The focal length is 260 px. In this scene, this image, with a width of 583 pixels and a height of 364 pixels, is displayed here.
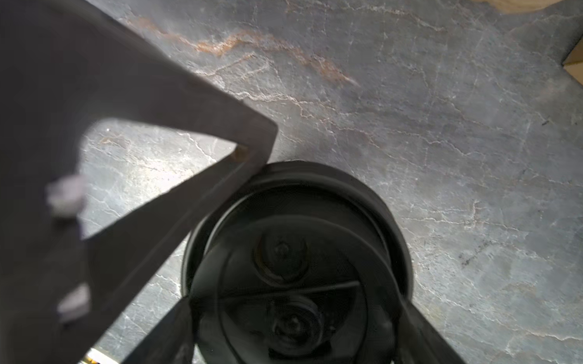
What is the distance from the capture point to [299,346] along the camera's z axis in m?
0.088

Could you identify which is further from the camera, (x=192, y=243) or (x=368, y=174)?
(x=368, y=174)

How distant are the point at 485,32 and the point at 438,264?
6.63 inches

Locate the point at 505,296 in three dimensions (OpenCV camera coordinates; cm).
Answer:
(17.6, 8.8, 22.2)

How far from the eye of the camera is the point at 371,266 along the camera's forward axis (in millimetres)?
82

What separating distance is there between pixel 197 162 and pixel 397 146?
6.13 inches

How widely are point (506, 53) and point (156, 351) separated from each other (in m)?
0.255

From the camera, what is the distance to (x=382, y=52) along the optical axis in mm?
184

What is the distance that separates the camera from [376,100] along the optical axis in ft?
0.629

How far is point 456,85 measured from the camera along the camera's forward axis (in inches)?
7.40

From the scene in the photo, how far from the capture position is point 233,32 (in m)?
0.184

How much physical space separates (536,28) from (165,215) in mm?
259

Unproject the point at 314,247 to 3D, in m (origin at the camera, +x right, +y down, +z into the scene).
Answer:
(0.008, 0.020, 0.085)

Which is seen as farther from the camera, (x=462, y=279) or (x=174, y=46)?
(x=462, y=279)

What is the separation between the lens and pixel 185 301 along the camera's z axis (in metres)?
0.090

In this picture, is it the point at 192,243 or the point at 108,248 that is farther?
the point at 192,243

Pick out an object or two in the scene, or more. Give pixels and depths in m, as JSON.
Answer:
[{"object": "lid", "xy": [297, 221], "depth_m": 0.081}]

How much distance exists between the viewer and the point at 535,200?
20.5cm
